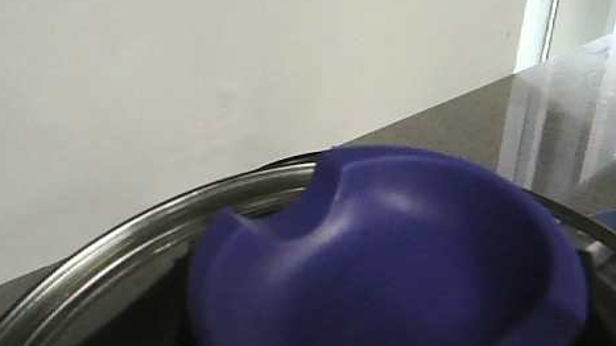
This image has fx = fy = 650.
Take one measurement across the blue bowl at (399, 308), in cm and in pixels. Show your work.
Real span ≈ 5.7 cm
Edge pixels: (189, 297), (586, 297)
Span in the image = 586 - 189 = 397 px
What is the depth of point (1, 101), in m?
0.417
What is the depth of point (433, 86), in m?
0.768
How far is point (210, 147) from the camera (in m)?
0.554
